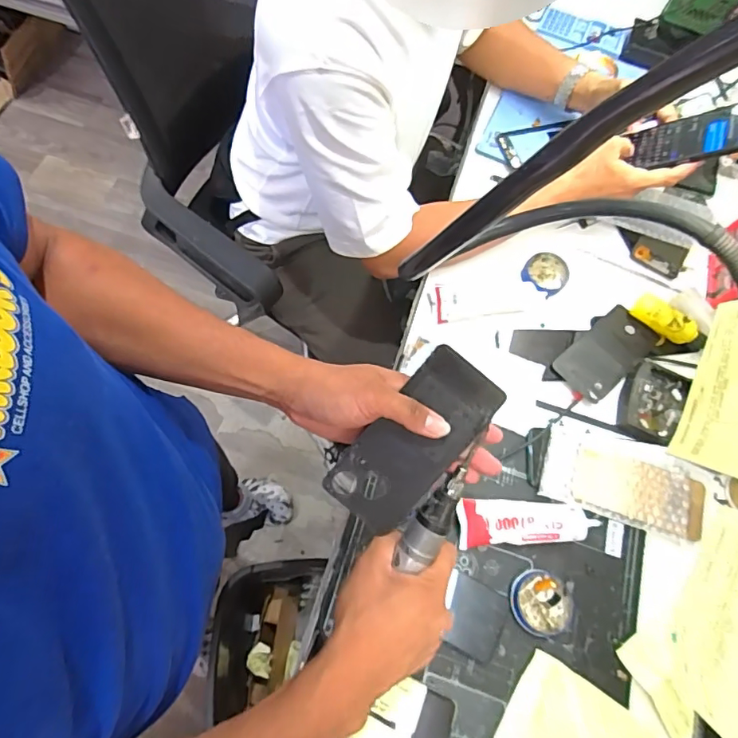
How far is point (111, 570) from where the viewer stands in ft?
0.76

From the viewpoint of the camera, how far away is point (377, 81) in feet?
1.72

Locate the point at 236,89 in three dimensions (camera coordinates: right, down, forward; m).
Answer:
(-0.242, -0.506, 0.855)

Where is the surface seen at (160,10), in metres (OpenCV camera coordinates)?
(-0.474, -0.812, 1.051)

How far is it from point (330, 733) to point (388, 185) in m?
0.54

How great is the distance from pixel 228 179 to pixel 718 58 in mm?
830

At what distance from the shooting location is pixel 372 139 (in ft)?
1.84

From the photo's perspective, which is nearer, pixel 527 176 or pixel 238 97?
pixel 527 176

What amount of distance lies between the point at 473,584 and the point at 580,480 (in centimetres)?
17.6

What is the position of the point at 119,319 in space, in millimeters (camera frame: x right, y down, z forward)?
(-197, -39, 371)

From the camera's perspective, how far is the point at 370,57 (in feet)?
1.65

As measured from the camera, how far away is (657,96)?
206 mm

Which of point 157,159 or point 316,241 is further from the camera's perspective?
point 316,241

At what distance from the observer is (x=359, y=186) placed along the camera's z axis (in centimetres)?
58.3

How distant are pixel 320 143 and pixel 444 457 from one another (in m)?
0.38

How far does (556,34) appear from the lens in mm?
893

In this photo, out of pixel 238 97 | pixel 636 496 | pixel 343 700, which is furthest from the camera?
pixel 238 97

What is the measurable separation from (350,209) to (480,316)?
0.750ft

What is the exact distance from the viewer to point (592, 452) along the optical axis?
2.029 ft

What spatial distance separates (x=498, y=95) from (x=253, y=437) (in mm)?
1002

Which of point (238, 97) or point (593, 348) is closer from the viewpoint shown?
point (593, 348)

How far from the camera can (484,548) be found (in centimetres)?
58.8

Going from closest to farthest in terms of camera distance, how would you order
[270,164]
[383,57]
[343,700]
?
[343,700], [383,57], [270,164]
